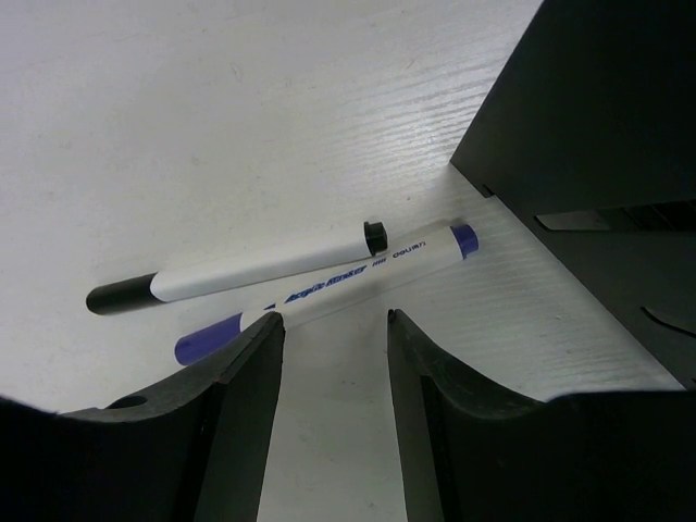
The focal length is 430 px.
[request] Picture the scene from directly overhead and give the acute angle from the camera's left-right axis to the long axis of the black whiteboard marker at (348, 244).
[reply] Roughly 13 deg
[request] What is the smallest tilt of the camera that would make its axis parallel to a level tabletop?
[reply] Roughly 81 deg
